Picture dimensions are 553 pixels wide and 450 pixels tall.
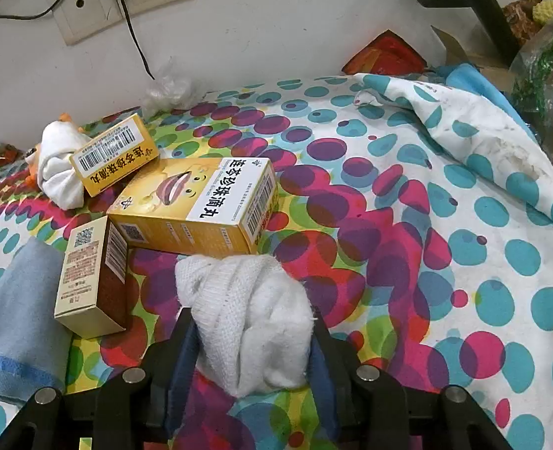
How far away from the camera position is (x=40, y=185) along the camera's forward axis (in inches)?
7.82

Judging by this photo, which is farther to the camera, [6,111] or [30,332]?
[6,111]

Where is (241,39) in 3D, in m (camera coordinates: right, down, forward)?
(-0.032, -0.190, 0.272)

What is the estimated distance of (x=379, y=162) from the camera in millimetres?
188

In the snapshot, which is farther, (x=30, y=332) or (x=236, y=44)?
(x=236, y=44)

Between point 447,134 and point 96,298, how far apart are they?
0.220 meters

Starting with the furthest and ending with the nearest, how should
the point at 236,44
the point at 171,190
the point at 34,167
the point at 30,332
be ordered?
the point at 236,44 → the point at 34,167 → the point at 171,190 → the point at 30,332

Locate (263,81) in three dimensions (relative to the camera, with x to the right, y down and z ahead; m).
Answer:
(-0.012, -0.155, 0.306)

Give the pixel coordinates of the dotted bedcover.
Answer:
(522, 289)

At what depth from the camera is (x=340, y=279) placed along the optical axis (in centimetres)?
13.8

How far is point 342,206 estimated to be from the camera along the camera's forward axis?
16.8 cm

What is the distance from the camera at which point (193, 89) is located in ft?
0.909

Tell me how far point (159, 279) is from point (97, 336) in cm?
4.6

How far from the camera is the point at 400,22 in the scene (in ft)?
0.810

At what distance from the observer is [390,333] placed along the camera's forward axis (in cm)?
10.0

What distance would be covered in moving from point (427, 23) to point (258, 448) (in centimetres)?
37.1

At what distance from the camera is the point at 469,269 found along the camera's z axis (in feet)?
0.419

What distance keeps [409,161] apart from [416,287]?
7.7 cm
